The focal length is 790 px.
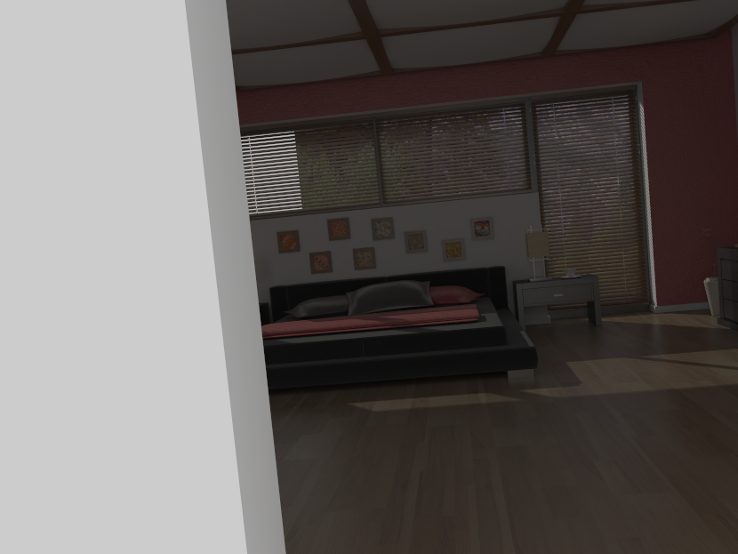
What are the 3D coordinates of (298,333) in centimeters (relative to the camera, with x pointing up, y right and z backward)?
(-39, -49, -544)

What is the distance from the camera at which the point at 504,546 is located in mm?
2322

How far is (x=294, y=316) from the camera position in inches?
260

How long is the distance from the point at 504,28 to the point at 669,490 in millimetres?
4005

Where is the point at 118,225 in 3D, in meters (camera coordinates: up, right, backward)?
(0.07, -0.32, -1.03)

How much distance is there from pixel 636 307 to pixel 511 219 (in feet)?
4.89

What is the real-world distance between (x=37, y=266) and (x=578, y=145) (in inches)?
269

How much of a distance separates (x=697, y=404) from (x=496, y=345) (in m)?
1.45

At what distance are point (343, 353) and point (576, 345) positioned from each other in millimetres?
1863

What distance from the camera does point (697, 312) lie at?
6945 millimetres

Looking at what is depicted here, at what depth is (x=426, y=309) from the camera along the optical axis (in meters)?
6.06

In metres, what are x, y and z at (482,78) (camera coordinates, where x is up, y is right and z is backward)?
(1.81, 1.04, -7.22)

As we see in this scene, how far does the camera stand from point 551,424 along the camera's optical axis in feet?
12.0

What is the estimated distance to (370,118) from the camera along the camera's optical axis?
756 centimetres

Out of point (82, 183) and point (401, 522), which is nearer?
point (82, 183)

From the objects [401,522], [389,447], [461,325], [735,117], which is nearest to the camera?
[401,522]

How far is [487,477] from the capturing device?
2.97 metres

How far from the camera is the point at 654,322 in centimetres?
660

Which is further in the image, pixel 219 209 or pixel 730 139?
pixel 730 139

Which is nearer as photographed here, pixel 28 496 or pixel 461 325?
pixel 28 496

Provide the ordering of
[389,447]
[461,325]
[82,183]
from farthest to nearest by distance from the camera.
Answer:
1. [461,325]
2. [389,447]
3. [82,183]

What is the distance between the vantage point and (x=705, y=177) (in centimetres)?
707

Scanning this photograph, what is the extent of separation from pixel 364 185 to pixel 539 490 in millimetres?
5111
